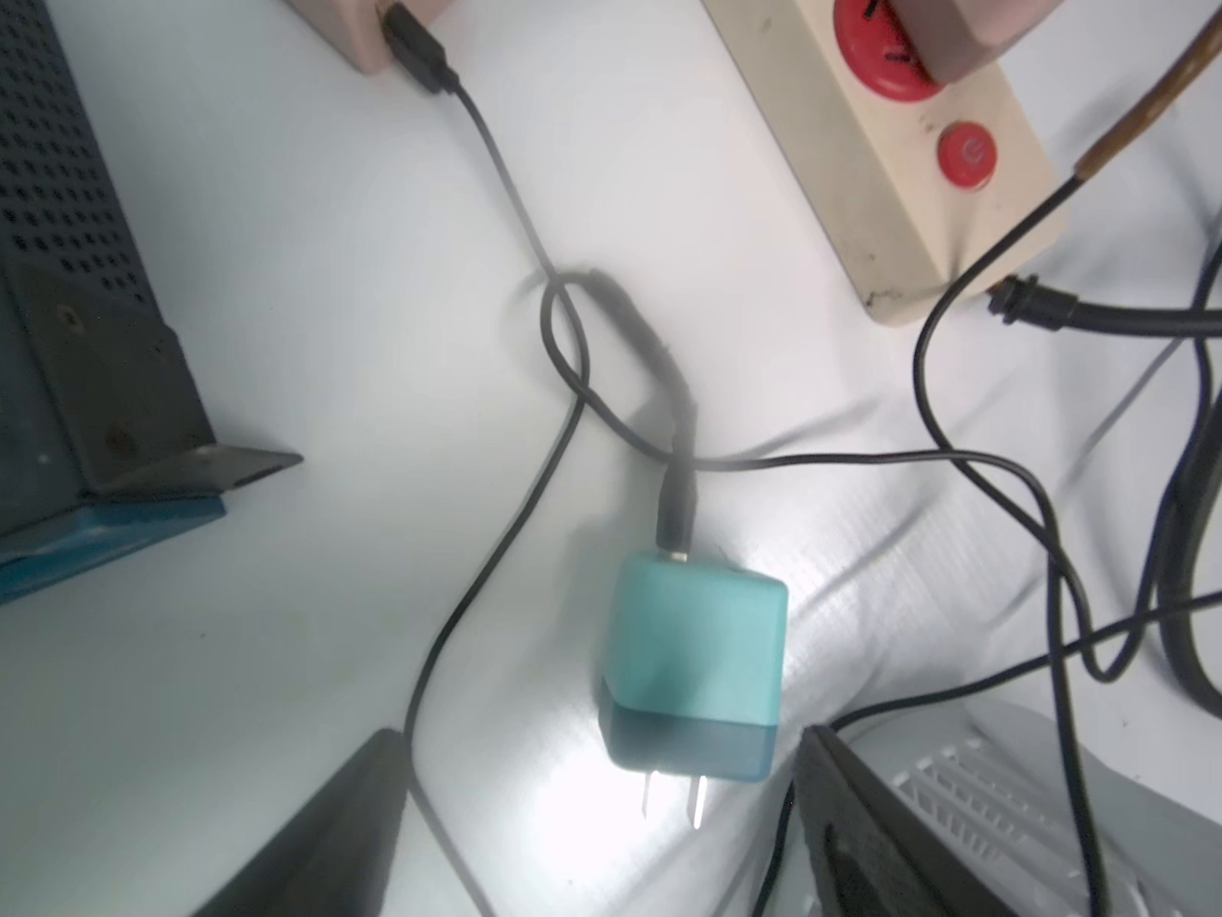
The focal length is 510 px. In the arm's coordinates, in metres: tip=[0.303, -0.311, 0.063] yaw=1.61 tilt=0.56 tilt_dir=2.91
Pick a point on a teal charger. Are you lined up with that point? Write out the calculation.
Teal charger: pixel (694, 654)
Going straight down, the gripper lands at: (570, 662)
Gap right in the image: about 0.027 m
Gap up in the image: about 0.008 m
Image right, in the arm's axes = (cos(yaw), sin(yaw)) = (cos(1.61), sin(1.61)) = (-0.039, 0.999)
Image up, in the arm's axes = (-sin(yaw), cos(yaw)) = (-0.999, -0.039)
Move = gap right * image right + gap up * image up = 0.027 * (-0.039, 0.999) + 0.008 * (-0.999, -0.039) = (-0.009, 0.027) m
Target = tip + move = (0.303, -0.311) + (-0.009, 0.027) = (0.294, -0.284) m
Distance to move = sqrt((-0.009)^2 + 0.027^2) = 0.028 m
Lined up (within 0.02 m)? 0.028 >= 0.02, so no
